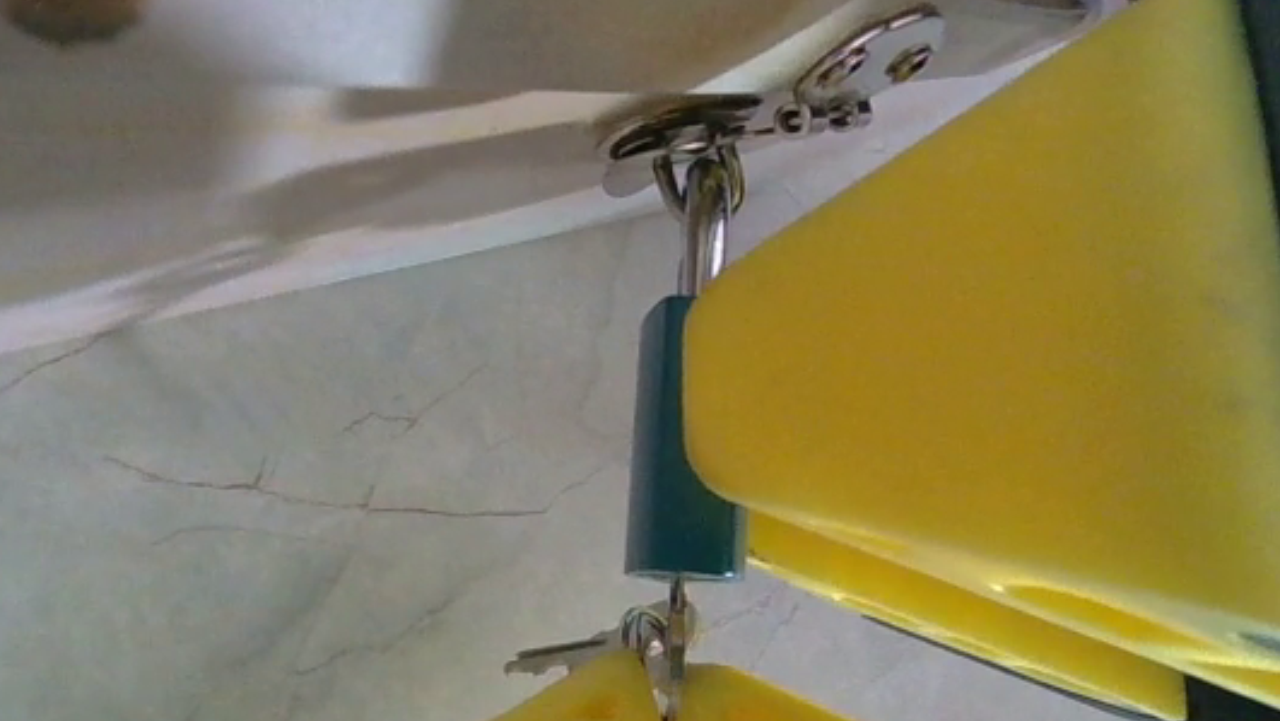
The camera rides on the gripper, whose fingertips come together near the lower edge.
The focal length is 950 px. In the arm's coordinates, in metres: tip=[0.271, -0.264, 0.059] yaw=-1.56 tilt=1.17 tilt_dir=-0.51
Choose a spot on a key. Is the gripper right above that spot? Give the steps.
Key: at (664, 652)
Spot straight below the gripper: (671, 718)
Offset right in the picture ~ -0.004 m
Offset up in the picture ~ 0.005 m
Picture right, in the arm's axes = (cos(yaw), sin(yaw)) = (cos(-1.56), sin(-1.56)) = (0.011, -1.000)
Picture up, in the arm's axes = (-sin(yaw), cos(yaw)) = (1.000, 0.011)
Move = offset right * picture right + offset up * picture up = -0.004 * (0.011, -1.000) + 0.005 * (1.000, 0.011) = (0.005, 0.004) m
Target = tip + move = (0.271, -0.264) + (0.005, 0.004) = (0.276, -0.260) m
Length of the move = sqrt(0.005**2 + 0.004**2) = 0.006 m
Lined up (within 0.02 m)? 0.006 < 0.02, so yes
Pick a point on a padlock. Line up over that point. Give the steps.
Padlock: at (661, 454)
Spot straight below the gripper: (671, 718)
Offset right in the picture ~ -0.010 m
Offset up in the picture ~ 0.023 m
Picture right, in the arm's axes = (cos(yaw), sin(yaw)) = (cos(-1.56), sin(-1.56)) = (0.011, -1.000)
Picture up, in the arm's axes = (-sin(yaw), cos(yaw)) = (1.000, 0.011)
Move = offset right * picture right + offset up * picture up = -0.010 * (0.011, -1.000) + 0.023 * (1.000, 0.011) = (0.023, 0.010) m
Target = tip + move = (0.271, -0.264) + (0.023, 0.010) = (0.294, -0.254) m
Length of the move = sqrt(0.023**2 + 0.010**2) = 0.025 m
Already lined up (within 0.02 m)? 0.025 >= 0.02, so no
